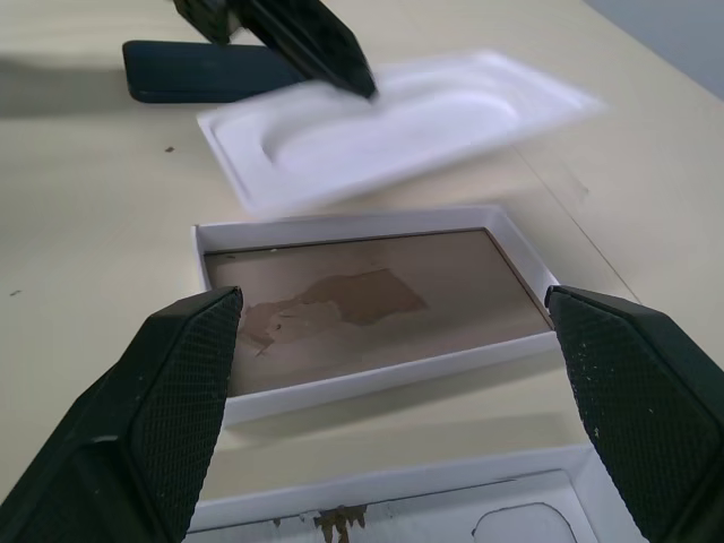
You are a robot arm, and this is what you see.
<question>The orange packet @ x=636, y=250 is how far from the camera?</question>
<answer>Not in view</answer>
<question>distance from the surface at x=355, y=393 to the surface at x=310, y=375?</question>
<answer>About 21 mm</answer>
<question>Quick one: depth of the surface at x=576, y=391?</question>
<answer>About 90 mm</answer>
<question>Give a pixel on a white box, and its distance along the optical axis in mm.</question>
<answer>x=373, y=380, 190 mm</answer>
